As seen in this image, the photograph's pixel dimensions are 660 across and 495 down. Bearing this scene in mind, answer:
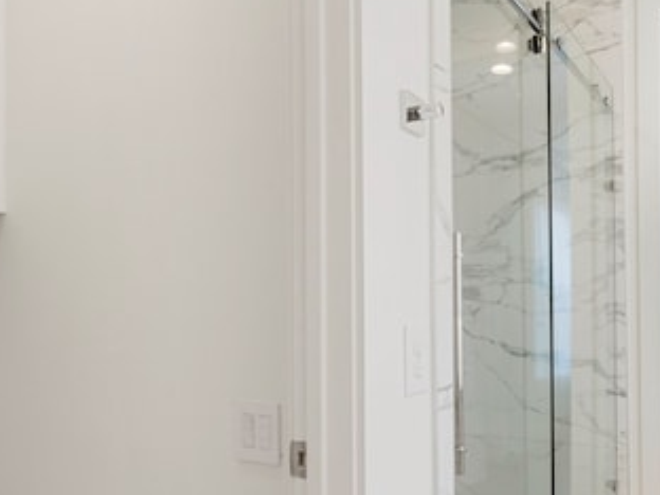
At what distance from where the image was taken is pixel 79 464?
60.6 inches

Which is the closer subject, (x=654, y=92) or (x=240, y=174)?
(x=240, y=174)

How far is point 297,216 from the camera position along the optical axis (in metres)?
1.08

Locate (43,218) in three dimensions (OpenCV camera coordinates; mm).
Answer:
(-673, -55, 1720)

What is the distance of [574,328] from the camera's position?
2.08m

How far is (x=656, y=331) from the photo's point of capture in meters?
2.15

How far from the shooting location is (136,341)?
1.43 meters

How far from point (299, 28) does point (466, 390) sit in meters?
0.96

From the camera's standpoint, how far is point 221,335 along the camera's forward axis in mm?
1260

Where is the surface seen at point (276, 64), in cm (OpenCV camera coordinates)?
(-8, -32, 122)

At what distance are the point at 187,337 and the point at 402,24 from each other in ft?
2.41

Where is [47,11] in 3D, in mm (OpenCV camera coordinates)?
(-651, -555, 1767)

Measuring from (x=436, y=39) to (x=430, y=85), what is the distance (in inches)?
3.9

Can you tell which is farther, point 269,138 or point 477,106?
point 477,106

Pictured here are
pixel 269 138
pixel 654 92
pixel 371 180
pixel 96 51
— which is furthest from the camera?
pixel 654 92

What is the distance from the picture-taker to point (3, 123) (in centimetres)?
187

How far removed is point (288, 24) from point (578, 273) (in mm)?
1484

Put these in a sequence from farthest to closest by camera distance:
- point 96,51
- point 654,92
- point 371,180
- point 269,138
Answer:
point 654,92 → point 96,51 → point 269,138 → point 371,180

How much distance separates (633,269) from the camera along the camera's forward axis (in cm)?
225

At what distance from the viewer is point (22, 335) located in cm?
174

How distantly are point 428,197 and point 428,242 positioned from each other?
0.28ft

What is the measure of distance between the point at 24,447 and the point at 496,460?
1231 mm

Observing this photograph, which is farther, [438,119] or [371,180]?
[438,119]
